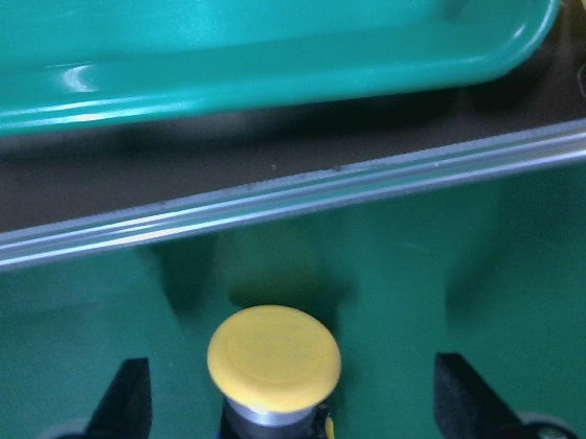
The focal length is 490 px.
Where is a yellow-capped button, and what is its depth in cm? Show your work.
Location: (273, 357)
Opposite edges: (207, 359), (340, 359)
Size in pixels = 340 - 207 = 133 px
True size ~ 4.0 cm
Depth = focal length * true size / size in pixels = 490 * 4.0 / 133 = 14.7 cm
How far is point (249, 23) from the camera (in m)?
0.187
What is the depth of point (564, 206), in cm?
14.3
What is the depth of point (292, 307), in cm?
15.8
